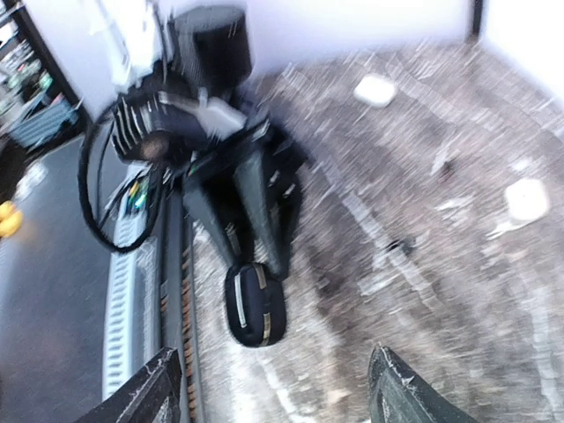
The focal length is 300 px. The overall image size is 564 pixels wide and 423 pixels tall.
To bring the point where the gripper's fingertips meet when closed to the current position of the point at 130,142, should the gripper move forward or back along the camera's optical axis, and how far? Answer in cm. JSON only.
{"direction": "forward", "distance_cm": 4.6}

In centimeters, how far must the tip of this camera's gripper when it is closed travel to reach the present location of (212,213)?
12.1

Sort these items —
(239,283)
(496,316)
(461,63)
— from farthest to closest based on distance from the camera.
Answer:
(461,63), (496,316), (239,283)

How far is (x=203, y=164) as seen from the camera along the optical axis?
21.3cm

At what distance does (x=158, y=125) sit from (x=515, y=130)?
0.51m

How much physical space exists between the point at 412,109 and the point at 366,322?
347 millimetres

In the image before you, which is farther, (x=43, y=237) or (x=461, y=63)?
(x=461, y=63)

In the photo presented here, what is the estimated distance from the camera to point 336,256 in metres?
0.32

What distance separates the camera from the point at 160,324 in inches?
12.15

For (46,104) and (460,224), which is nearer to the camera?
(460,224)

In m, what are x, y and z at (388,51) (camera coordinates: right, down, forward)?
(0.253, -0.355, 0.571)

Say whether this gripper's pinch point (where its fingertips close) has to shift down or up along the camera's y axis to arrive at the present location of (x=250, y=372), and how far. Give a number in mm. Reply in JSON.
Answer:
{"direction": "down", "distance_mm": 101}

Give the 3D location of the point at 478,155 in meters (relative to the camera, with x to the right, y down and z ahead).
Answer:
(0.288, -0.080, 0.354)

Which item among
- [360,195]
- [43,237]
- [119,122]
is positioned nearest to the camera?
[119,122]

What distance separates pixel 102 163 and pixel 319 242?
0.46 m

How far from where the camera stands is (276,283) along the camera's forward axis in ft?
0.59

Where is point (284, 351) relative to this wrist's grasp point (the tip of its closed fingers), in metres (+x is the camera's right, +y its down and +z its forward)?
(0.010, 0.080, 0.174)

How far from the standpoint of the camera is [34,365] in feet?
0.96

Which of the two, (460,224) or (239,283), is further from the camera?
(460,224)

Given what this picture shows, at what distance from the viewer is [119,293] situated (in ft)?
1.12

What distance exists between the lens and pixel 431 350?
23.5cm

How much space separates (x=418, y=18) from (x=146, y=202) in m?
0.71

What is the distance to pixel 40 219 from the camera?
47.3 cm

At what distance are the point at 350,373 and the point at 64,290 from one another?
0.39 metres

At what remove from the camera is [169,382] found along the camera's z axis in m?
0.09

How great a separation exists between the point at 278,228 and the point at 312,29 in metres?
0.56

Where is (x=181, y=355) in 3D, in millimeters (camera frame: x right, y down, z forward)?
(-96, 150, 283)
